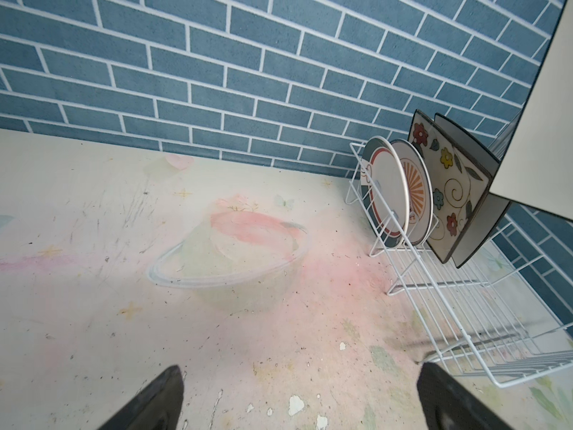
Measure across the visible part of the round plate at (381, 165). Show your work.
True size: about 19.1 cm
Edges: (373, 137), (395, 246)
Apparent size = sqrt((395 - 373)^2 + (246 - 137)^2) = 111 px
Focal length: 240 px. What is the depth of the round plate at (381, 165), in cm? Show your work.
Distance = focal length * true size / apparent size = 240 * 19.1 / 111 = 41.3 cm
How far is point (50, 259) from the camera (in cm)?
30.5
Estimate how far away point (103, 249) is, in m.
0.332
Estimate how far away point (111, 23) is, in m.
0.350
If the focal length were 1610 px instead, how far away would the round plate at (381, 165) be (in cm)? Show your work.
Distance = focal length * true size / apparent size = 1610 * 19.1 / 111 = 277.0 cm
